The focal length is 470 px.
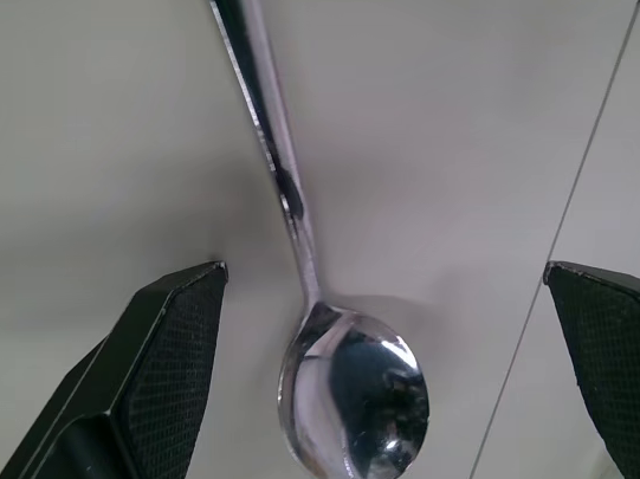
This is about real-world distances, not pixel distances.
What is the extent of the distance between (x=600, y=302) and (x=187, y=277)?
0.073 meters

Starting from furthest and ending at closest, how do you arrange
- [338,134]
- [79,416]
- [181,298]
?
[338,134], [181,298], [79,416]

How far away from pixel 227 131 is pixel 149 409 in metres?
0.054

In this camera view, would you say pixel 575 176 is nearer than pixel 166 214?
No

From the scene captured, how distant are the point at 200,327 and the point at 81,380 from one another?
0.026 m

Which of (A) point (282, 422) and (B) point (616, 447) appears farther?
(A) point (282, 422)

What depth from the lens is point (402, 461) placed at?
0.401 ft

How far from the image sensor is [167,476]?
0.218 feet

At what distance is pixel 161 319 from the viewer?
0.069 m

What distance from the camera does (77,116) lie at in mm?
80

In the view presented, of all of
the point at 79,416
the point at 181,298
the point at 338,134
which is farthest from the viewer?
the point at 338,134

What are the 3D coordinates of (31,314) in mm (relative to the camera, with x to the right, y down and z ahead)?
(-55, 14, 86)

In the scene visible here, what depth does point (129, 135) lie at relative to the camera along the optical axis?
0.277ft

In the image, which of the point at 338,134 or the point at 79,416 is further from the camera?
the point at 338,134

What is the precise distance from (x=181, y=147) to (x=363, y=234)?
0.178ft

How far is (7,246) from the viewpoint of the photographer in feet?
0.265

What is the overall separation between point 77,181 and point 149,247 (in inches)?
0.73

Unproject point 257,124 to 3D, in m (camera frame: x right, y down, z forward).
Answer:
(-0.013, -0.023, 0.095)

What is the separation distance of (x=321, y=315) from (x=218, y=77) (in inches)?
2.52

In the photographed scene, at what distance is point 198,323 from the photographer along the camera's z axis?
0.271ft

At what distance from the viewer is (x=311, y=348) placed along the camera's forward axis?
119 millimetres

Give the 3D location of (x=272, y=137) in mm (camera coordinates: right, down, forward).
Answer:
(-10, -21, 98)

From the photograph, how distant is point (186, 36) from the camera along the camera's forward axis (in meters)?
0.082
